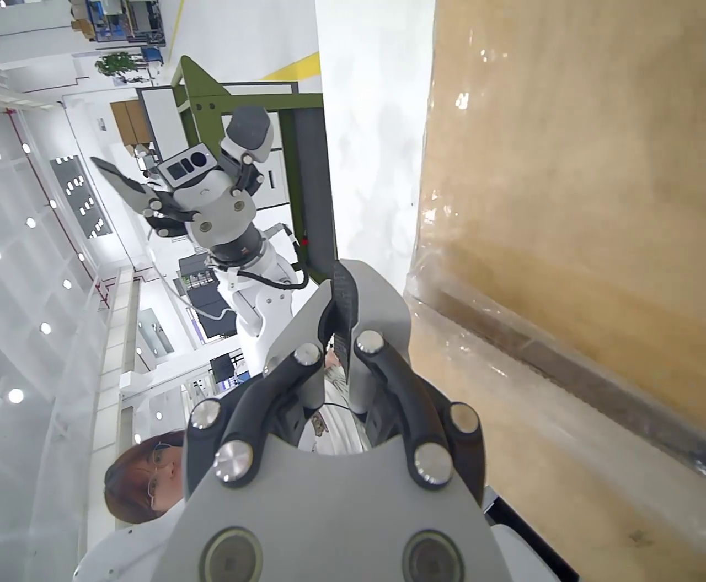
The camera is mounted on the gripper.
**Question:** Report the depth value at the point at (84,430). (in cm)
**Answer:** 383.2cm

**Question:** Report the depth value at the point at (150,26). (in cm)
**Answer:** 390.0cm

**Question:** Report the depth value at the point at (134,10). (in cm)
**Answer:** 362.3cm

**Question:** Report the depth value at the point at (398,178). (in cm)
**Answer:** 31.1cm

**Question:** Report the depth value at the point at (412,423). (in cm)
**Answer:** 6.2cm

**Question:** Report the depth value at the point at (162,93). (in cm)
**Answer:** 118.5cm

